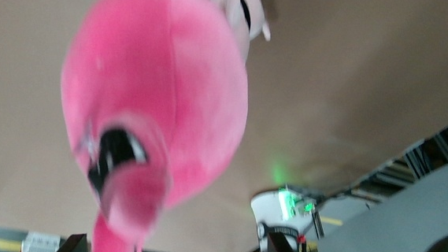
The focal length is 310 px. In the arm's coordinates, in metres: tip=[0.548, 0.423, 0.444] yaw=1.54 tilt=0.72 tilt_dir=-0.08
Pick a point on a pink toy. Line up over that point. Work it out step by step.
Pink toy: at (154, 75)
Where the gripper would land: (187, 114)
Offset right in the picture ≈ -0.024 m
Offset up in the picture ≈ 0.022 m
Picture right, in the arm's axes = (cos(yaw), sin(yaw)) = (cos(1.54), sin(1.54)) = (0.031, 1.000)
Picture up, in the arm's axes = (-sin(yaw), cos(yaw)) = (-1.000, 0.031)
Move = offset right × picture right + offset up × picture up = -0.024 × (0.031, 1.000) + 0.022 × (-1.000, 0.031) = (-0.023, -0.023) m
Goal = tip + move = (0.548, 0.423) + (-0.023, -0.023) = (0.525, 0.400) m
Length of the move = √((-0.023)² + (-0.023)²) = 0.033 m
Lined up before moving (within 0.02 m)? 0.033 ≥ 0.02, so no
